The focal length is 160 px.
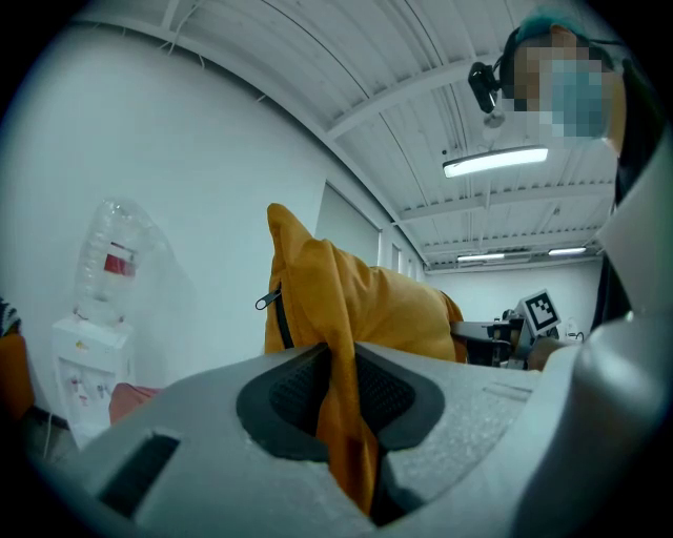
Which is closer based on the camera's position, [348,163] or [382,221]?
[348,163]

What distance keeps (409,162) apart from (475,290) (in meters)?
4.237

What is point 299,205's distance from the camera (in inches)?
50.81

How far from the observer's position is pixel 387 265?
2.691m

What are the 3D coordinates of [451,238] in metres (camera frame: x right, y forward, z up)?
(2.766, 3.323, 0.646)

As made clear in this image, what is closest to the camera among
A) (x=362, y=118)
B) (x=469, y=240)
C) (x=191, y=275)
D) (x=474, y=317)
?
(x=191, y=275)

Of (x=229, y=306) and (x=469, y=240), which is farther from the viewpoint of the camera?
(x=469, y=240)

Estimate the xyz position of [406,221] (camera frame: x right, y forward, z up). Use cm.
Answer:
(127.1, 272.1, 80.1)

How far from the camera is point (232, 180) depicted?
2.845 ft

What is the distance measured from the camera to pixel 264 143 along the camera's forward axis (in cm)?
103.6

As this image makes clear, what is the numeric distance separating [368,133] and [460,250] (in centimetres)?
351.9

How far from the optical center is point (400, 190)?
2.275 m

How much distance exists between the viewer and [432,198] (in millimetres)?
2260

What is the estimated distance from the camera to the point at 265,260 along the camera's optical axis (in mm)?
1040

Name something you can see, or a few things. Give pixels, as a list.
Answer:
- orange fabric [343, 411]

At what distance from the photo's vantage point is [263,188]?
1.041 metres

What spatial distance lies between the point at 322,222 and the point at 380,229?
5.038 ft

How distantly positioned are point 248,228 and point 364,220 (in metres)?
1.860
